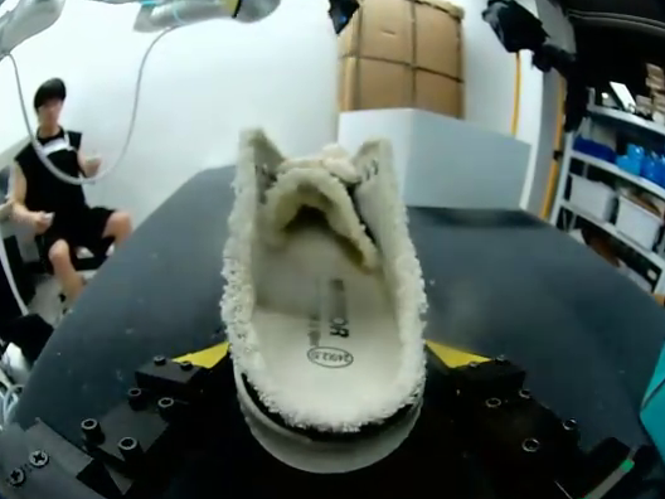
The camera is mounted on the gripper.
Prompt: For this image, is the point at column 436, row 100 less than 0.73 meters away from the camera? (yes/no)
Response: No.

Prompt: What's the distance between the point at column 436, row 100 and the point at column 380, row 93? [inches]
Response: About 14.7 inches.

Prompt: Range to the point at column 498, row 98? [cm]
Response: About 142.8 centimeters.

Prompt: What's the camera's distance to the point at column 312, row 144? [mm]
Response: About 1469 millimeters.

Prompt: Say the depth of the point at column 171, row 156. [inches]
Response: About 52.1 inches.

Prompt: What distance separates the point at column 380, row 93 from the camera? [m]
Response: About 1.272 meters.

